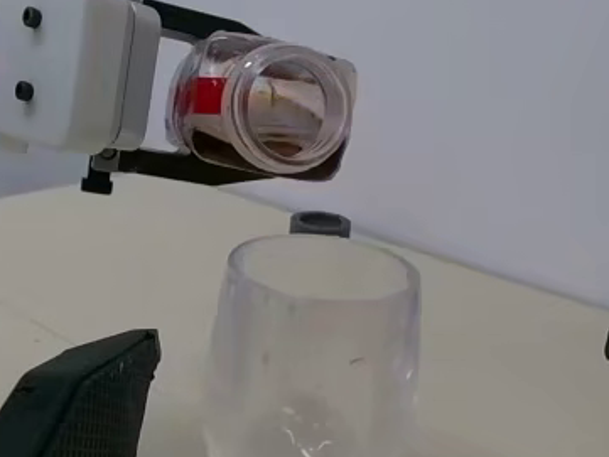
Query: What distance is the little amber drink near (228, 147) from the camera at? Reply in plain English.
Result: Relative to the camera, the little amber drink near (228, 147) sits at a depth of 21.3 cm.
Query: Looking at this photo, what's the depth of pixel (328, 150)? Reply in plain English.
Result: Relative to the camera, pixel (328, 150) sits at a depth of 20.8 cm.
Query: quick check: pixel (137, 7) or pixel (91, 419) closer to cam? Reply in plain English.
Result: Of pixel (137, 7) and pixel (91, 419), nearest the camera position is pixel (91, 419).
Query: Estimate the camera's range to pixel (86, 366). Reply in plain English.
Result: The range from the camera to pixel (86, 366) is 7.8 cm.
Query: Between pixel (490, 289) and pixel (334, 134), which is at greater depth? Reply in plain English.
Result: In this photo, of pixel (490, 289) and pixel (334, 134), the more distant one is pixel (490, 289).
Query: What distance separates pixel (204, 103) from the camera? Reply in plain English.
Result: From the lens, pixel (204, 103) is about 20.8 cm away.
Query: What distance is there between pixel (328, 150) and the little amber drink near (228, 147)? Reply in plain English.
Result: As the crow flies, pixel (328, 150) to the little amber drink near (228, 147) is 3.2 cm.
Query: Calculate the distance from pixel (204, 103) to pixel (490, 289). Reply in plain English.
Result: Between pixel (204, 103) and pixel (490, 289), the distance is 48.8 cm.
